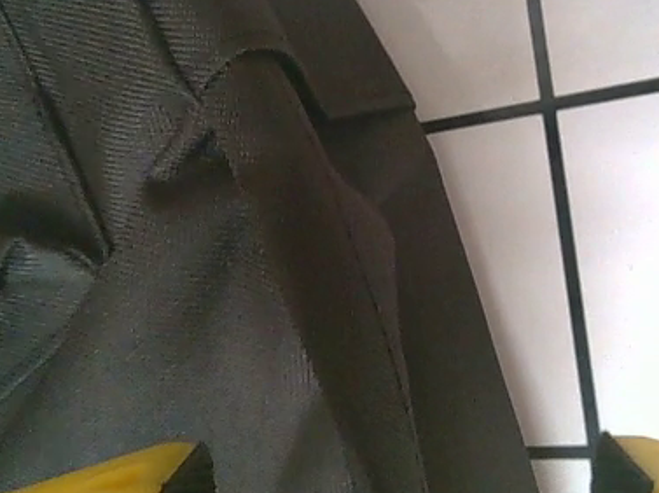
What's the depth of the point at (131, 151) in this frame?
18.8cm.

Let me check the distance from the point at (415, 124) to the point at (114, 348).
10.7cm.

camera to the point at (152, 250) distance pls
19.0cm.

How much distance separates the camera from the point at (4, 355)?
21.9cm.

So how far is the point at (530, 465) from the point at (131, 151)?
14.4cm.

